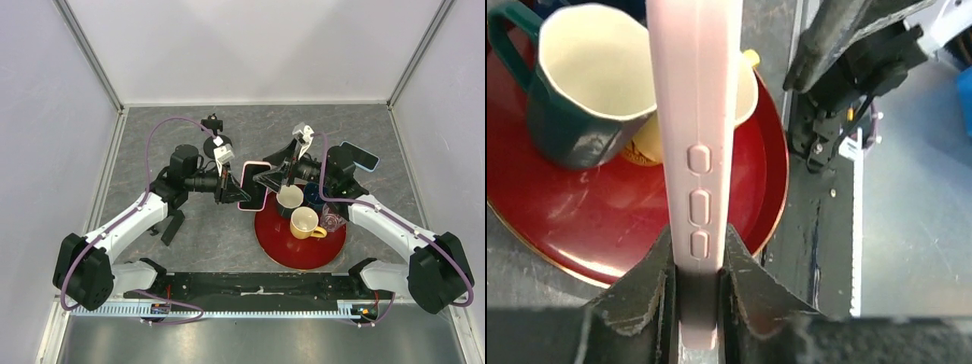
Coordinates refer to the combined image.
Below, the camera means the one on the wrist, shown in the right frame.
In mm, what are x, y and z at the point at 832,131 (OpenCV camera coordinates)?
(123, -60, 514)

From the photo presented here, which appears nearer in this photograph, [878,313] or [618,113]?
[618,113]

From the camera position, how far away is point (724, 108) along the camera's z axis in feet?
0.200

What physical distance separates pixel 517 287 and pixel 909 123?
22.52 inches

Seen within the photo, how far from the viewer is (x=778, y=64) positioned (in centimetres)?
53.1

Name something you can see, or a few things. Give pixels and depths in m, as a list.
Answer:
- pink-cased phone (693, 82): 0.057 m

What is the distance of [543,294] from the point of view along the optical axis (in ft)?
0.967

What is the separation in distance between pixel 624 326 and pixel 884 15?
109 millimetres

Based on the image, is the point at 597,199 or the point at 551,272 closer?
the point at 551,272

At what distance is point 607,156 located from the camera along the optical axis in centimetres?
30.7

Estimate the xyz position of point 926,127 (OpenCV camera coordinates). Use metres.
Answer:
(0.301, -0.084, 0.662)

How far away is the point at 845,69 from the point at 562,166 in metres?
0.317

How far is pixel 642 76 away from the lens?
0.267 meters

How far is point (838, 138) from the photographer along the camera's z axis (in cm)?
51.8

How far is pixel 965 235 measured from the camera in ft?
2.007

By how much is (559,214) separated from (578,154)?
0.188ft

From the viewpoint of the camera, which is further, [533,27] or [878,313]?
[878,313]

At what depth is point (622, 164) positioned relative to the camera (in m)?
0.361
